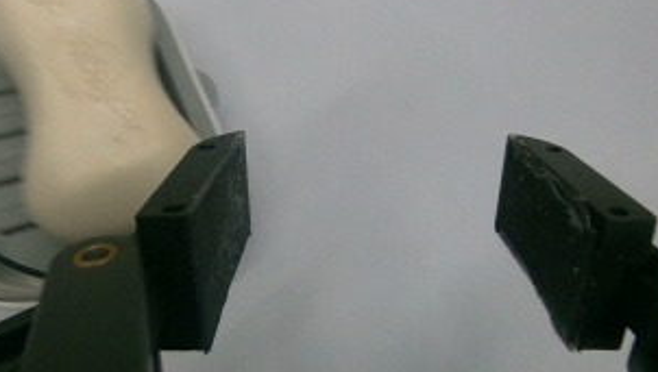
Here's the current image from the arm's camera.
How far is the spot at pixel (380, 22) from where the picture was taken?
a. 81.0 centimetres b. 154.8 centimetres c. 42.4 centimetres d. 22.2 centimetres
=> d
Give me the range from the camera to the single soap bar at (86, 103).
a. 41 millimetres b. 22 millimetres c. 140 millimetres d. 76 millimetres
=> c
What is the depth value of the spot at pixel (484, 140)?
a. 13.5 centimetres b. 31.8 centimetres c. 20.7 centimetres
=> c
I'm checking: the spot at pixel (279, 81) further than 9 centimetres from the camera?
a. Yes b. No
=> a
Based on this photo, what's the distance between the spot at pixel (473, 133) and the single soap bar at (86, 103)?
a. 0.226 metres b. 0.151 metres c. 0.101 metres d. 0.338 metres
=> b
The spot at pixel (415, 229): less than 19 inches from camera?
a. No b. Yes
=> b
